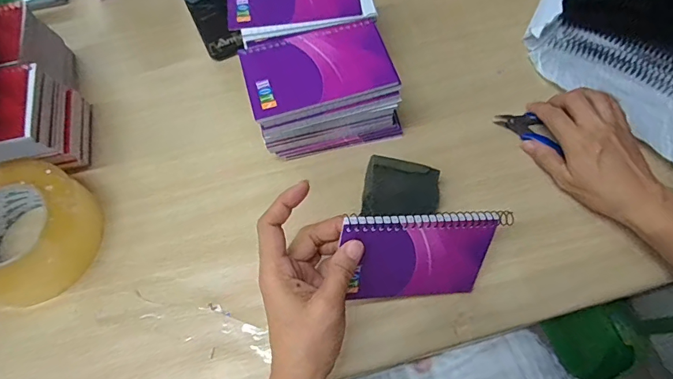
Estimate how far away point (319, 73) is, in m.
0.382
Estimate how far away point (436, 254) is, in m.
0.339
